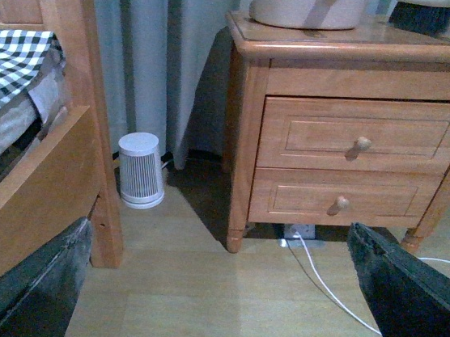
For the small white ribbed appliance at (140, 170), the width is 4.6 in.
The estimated length of the small white ribbed appliance at (140, 170) is 8.6 in.
Of the dustpan at (304, 10) and the small white ribbed appliance at (140, 170), the one nearer the lens is the dustpan.
